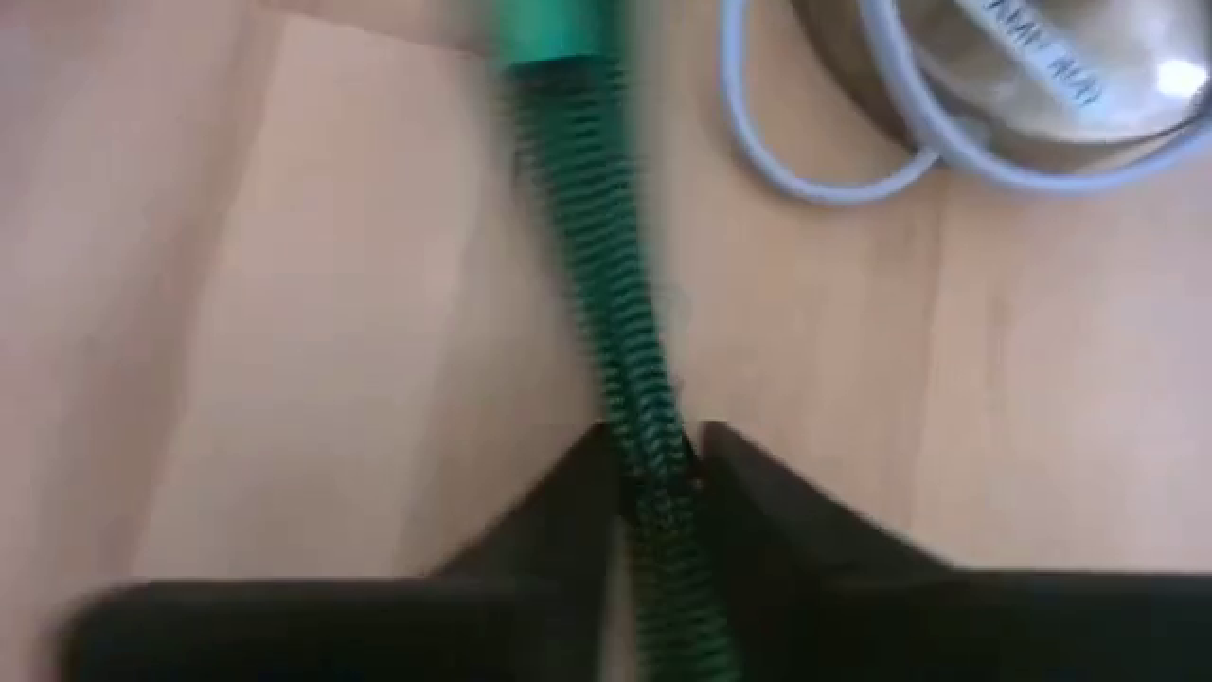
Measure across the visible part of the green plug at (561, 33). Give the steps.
Actual size ≈ 1.9 cm
Endpoints: (497, 33), (614, 33)
Size in the image = 614 - 497 = 117 px
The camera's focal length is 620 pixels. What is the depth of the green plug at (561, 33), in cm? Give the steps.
Depth = focal length · actual size / size in the image = 620 · 1.9 / 117 = 10.1 cm
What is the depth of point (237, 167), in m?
0.098
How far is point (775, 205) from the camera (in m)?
0.110
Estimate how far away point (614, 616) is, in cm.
9.6
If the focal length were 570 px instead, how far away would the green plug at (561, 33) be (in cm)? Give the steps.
Depth = focal length · actual size / size in the image = 570 · 1.9 / 117 = 9.3 cm
